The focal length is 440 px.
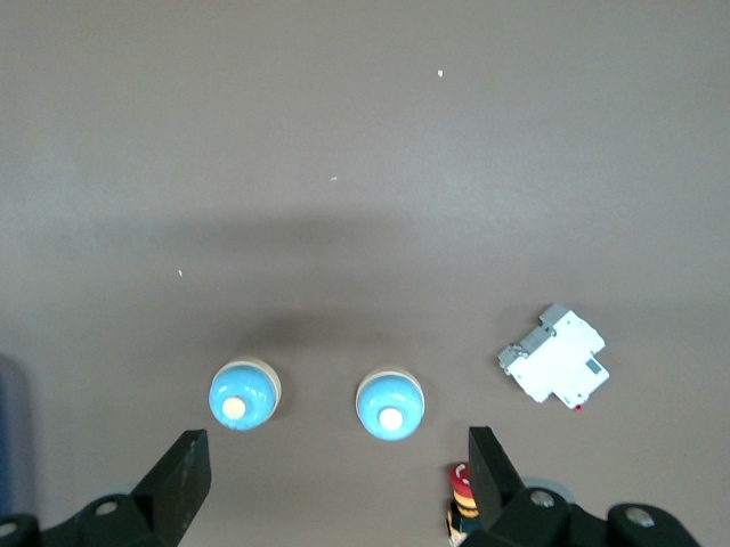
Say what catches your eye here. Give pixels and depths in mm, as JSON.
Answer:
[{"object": "white breaker", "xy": [553, 358], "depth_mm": 372}]

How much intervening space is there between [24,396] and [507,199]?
0.501m

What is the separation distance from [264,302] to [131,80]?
0.230 meters

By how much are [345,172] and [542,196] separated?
175 mm

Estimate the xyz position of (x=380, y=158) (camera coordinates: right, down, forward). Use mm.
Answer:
(11, -102, 389)

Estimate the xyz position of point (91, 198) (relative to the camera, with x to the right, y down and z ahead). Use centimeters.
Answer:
(-25.5, -7.1, 40.4)

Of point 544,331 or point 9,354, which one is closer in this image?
point 544,331

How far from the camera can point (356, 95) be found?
38.2 cm

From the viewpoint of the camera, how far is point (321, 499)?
436 mm

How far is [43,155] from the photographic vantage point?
15.75 inches

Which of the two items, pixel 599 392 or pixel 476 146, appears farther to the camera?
pixel 599 392

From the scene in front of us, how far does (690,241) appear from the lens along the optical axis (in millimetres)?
387

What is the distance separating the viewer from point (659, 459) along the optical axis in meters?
0.416

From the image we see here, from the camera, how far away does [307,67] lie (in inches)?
14.98

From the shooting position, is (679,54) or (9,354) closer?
(679,54)

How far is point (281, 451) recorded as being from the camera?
1.412 ft

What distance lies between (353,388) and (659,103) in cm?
36.8

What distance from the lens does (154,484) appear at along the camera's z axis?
115 mm
